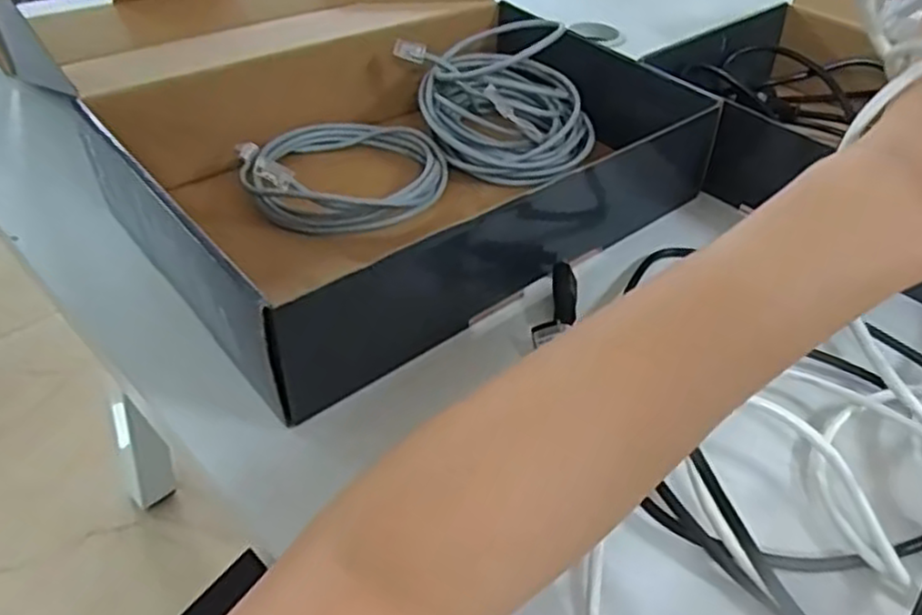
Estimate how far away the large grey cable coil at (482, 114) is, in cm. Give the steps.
Opposite edges: (495, 27), (537, 188)
Actual span ≈ 12.5 cm
Span in the image = sqrt((537 - 495)^2 + (188 - 27)^2) = 166 px
Focal length ≈ 720 px
Distance = focal length * actual span / span in the image = 720 * 12.5 / 166 = 54.2 cm
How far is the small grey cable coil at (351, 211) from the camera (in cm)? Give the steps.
Opposite edges: (239, 176), (448, 176)
Actual span ≈ 14.3 cm
Span in the image = 448 - 239 = 209 px
Distance = focal length * actual span / span in the image = 720 * 14.3 / 209 = 49.3 cm
